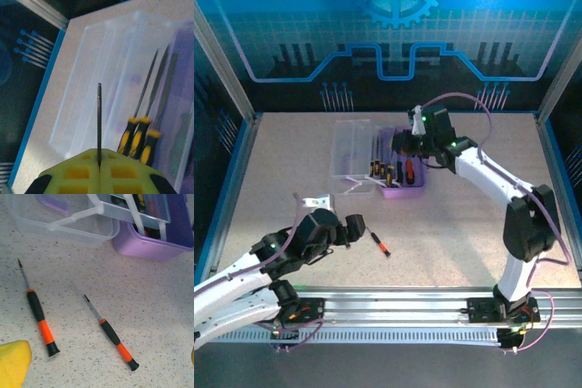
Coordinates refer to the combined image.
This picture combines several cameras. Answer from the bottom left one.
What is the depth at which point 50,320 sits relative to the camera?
0.24 metres

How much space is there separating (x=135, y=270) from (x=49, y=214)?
18.7 centimetres

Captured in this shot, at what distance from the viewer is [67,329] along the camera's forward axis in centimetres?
24.1

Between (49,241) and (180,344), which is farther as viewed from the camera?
(180,344)

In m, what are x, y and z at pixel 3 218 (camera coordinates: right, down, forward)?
(-0.141, -0.110, 0.253)

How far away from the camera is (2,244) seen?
0.792ft

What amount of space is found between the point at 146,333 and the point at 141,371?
0.210ft

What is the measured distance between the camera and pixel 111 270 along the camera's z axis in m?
0.30

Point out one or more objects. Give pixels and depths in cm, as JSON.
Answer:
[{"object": "longer loose screwdriver", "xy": [39, 316], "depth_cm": 22.3}, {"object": "shorter loose screwdriver", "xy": [112, 337], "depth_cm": 25.3}, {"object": "purple case", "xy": [154, 249], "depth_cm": 28.7}]

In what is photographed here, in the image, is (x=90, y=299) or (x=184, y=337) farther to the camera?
(x=184, y=337)

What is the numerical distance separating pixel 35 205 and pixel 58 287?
14.7 centimetres

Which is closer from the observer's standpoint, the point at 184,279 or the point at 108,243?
the point at 108,243

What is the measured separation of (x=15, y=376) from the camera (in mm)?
83

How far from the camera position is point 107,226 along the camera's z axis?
27.8 centimetres

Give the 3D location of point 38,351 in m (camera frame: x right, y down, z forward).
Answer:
(-0.078, 0.080, 0.220)

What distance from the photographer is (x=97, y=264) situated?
0.29 m

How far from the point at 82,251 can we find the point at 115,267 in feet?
0.22

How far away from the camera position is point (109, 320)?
0.27m
